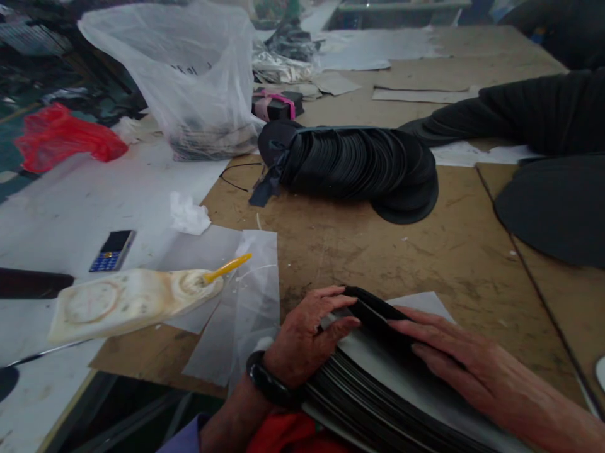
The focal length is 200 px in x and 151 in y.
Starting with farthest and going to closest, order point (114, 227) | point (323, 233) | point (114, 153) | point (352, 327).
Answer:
1. point (114, 153)
2. point (114, 227)
3. point (323, 233)
4. point (352, 327)

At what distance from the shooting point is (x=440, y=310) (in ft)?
1.133

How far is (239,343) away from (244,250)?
0.217 metres

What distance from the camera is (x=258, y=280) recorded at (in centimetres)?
39.8

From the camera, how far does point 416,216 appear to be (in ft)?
1.467

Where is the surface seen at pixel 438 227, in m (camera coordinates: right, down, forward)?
(0.307, 0.003, 0.437)

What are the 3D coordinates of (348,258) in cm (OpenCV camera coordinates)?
(9.7, 8.8, 41.1)

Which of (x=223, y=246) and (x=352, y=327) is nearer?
(x=352, y=327)

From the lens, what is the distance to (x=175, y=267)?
0.435 m

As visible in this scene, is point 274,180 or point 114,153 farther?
point 114,153

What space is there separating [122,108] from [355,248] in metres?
1.132

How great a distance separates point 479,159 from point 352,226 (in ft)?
1.533

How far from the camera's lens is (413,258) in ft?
1.311

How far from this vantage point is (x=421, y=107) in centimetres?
68.5

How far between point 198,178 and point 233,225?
25.9 centimetres

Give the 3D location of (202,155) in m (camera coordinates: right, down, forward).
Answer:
(-0.298, -0.283, 0.591)

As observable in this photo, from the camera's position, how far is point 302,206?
496 mm

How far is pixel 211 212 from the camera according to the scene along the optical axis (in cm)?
50.8

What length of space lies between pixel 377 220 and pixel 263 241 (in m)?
0.269

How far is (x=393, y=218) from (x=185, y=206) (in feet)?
1.516

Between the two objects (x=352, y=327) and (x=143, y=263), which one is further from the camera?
(x=143, y=263)

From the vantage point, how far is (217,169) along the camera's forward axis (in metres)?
0.602

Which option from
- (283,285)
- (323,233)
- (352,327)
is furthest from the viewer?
(323,233)
